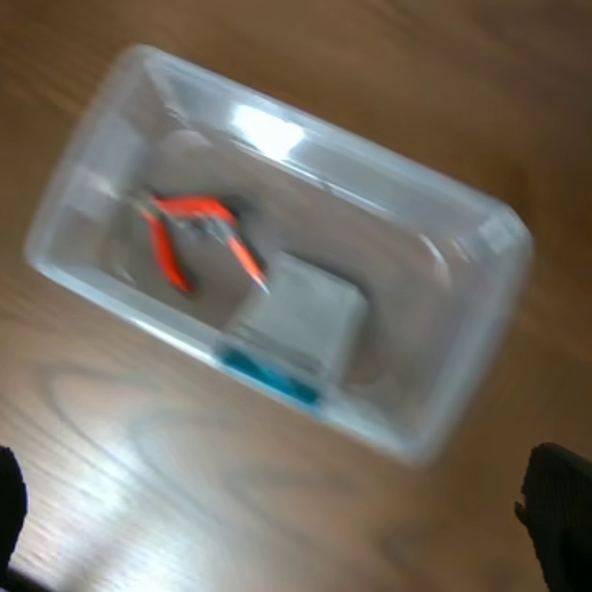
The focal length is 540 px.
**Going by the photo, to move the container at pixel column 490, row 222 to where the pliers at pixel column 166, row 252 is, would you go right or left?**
left

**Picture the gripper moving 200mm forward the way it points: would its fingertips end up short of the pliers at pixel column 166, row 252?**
yes

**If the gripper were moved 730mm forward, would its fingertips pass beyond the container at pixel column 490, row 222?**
yes

